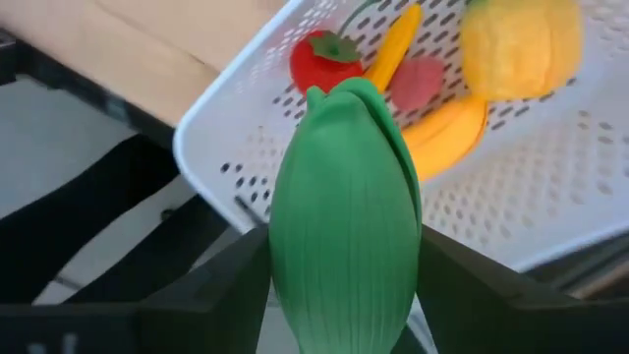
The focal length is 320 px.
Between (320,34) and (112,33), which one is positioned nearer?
(320,34)

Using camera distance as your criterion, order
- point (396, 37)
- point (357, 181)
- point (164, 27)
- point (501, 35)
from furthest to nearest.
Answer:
1. point (164, 27)
2. point (396, 37)
3. point (501, 35)
4. point (357, 181)

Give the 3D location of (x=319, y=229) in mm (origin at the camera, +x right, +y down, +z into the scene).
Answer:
(2, 13, 81)

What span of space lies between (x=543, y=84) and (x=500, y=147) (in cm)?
5.1

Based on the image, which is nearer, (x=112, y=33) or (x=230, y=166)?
(x=230, y=166)

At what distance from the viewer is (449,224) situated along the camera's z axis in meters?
0.196

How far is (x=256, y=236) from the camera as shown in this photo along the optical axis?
9.3cm

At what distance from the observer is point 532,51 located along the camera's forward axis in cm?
14.7

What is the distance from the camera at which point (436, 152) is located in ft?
0.615

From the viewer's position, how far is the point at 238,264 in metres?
0.074

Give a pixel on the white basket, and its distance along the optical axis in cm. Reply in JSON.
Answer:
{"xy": [550, 187], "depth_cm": 16.5}

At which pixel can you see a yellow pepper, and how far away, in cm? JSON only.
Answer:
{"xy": [520, 39], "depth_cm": 14.6}

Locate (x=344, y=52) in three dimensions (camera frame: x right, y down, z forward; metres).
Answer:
(0.017, -0.067, 0.169)

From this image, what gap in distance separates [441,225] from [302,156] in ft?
0.487

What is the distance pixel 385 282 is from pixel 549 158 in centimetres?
14.9

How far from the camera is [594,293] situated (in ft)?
0.765

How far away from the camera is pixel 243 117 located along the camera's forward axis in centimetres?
17.1

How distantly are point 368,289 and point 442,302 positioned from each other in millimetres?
19

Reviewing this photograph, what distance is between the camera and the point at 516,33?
145 millimetres

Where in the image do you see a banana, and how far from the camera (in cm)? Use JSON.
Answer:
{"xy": [447, 133], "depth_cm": 18.1}
